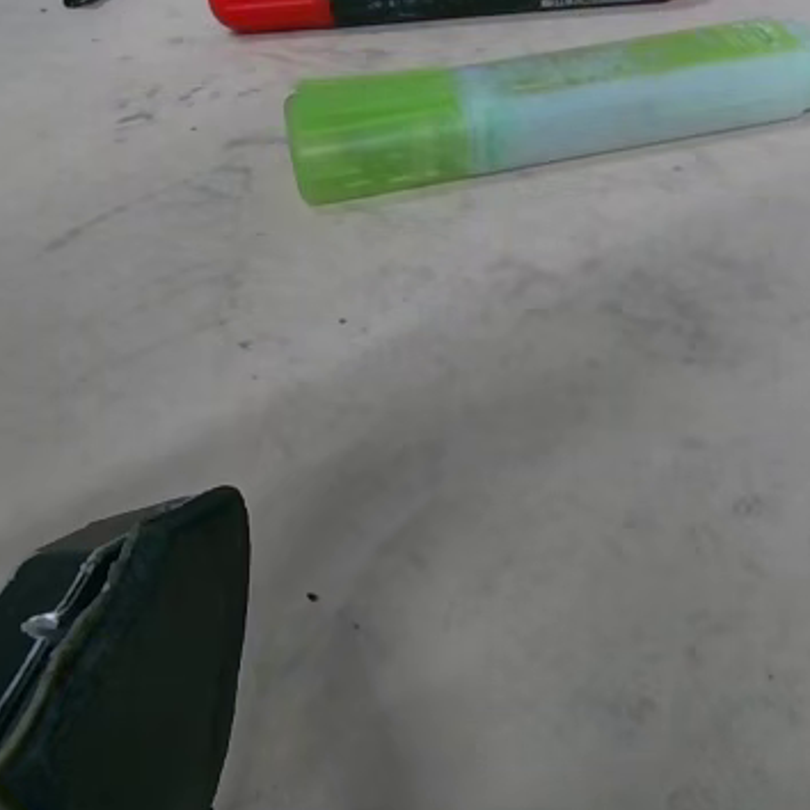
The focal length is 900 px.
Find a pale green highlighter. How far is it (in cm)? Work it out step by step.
Position in the image: (396, 131)
Opposite edges: (554, 54), (568, 156)
Size in pixels = √((568 - 554)² + (156 - 54)²) = 103 px
Real size ≈ 2.1 cm
Depth = focal length · real size / size in pixels = 900 · 2.1 / 103 = 18.3 cm
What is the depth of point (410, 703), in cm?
10.1
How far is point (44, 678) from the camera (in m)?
0.062
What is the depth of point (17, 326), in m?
0.151
